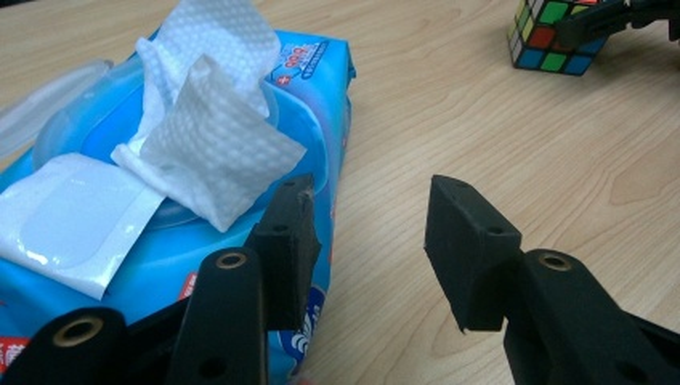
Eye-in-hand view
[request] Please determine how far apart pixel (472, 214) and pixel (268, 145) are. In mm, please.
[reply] 61 millimeters.
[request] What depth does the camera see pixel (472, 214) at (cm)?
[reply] 8.1 centimeters.
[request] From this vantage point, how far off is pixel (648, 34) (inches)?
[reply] 12.7 inches.
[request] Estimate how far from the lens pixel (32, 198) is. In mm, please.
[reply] 103 millimeters.
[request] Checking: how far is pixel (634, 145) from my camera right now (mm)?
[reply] 238 millimeters.
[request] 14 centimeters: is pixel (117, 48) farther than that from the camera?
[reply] Yes.
